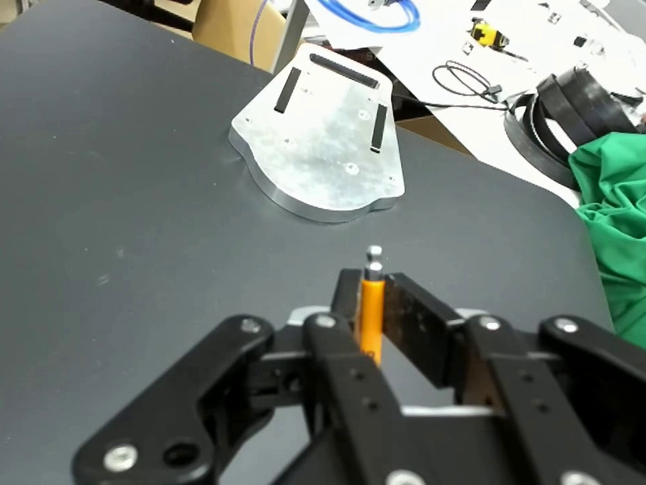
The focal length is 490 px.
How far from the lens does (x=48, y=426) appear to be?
0.28 meters

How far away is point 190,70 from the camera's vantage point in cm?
54.5

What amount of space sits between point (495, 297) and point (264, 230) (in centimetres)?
23.8

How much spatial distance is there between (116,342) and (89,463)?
273 millimetres

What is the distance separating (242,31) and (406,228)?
80.9cm

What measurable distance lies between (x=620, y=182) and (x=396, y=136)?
0.970 feet

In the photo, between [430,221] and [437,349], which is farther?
[430,221]

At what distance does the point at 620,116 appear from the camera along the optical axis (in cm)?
69.9

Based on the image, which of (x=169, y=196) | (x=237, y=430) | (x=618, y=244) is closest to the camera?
(x=237, y=430)

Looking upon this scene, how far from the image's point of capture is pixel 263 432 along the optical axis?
0.12m

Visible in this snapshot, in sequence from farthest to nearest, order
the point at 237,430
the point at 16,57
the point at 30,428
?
the point at 16,57
the point at 30,428
the point at 237,430

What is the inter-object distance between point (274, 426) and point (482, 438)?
51mm

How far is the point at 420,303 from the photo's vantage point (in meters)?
0.14

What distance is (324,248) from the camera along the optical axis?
45.2cm

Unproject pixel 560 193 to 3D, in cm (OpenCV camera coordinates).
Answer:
(32.9, -6.8, 71.5)

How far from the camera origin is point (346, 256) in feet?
1.50

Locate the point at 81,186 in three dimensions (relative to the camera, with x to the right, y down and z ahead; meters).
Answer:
(-0.199, -0.047, 0.395)

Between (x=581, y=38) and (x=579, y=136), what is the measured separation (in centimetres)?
45.3

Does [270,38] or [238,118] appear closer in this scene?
[238,118]

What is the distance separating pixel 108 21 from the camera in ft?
1.79

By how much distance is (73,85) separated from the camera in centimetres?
46.3

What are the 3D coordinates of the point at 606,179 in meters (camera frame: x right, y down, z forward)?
(0.362, -0.081, 0.663)

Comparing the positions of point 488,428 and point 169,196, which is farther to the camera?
point 169,196
